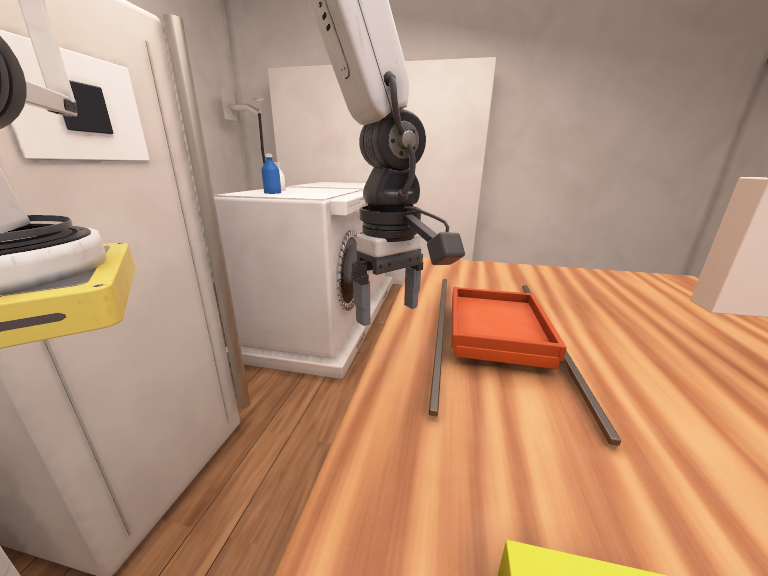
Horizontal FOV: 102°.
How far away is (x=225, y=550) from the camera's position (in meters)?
0.96

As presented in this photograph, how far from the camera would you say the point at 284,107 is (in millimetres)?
2723

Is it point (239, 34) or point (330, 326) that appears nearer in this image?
point (330, 326)

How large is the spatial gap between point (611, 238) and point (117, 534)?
11.704 ft

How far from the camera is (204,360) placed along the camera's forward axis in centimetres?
115.7

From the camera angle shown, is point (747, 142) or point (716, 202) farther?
point (716, 202)

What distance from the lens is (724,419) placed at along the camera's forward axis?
1.102 ft

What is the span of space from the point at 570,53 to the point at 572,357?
2975 millimetres

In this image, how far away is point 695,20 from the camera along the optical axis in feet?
7.25

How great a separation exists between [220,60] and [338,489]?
3.63 metres

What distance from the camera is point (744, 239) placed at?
1.181ft

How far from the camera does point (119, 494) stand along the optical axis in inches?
34.66

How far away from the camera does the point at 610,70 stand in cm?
240.0

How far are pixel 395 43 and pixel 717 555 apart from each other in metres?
0.46

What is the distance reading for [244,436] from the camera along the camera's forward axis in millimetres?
1356

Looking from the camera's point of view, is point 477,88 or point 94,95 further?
point 477,88

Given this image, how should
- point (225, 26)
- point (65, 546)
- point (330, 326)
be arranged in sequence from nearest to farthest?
point (65, 546)
point (330, 326)
point (225, 26)

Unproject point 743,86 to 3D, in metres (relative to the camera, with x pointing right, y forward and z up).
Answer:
(2.610, 2.280, 1.463)

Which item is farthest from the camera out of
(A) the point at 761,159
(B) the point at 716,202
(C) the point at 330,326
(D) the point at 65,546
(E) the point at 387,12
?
(B) the point at 716,202

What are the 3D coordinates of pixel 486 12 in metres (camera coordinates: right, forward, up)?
(0.793, 2.428, 2.130)

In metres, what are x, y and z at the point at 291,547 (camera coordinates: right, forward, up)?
(-0.064, 0.219, -0.181)

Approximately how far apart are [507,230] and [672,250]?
138.8 centimetres

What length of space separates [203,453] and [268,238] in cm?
95.5
